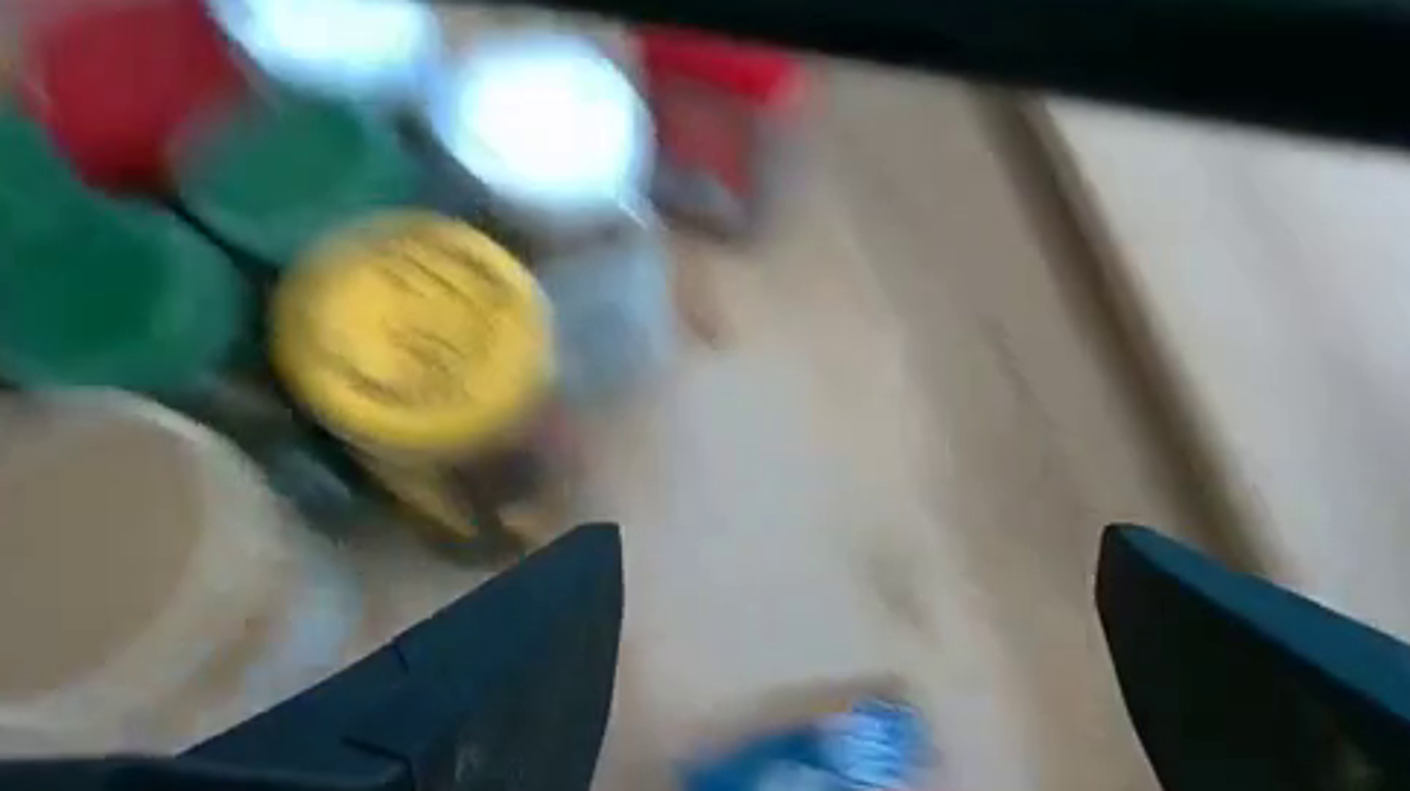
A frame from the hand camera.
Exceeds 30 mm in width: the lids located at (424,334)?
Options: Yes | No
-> Yes
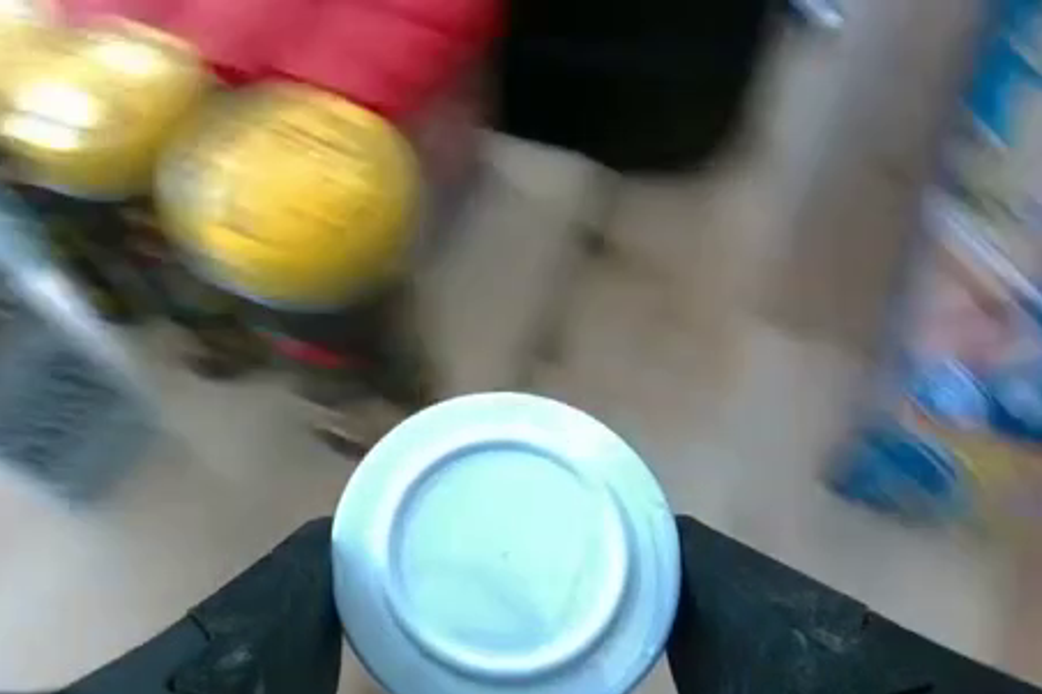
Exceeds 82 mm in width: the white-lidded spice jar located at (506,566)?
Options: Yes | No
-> No
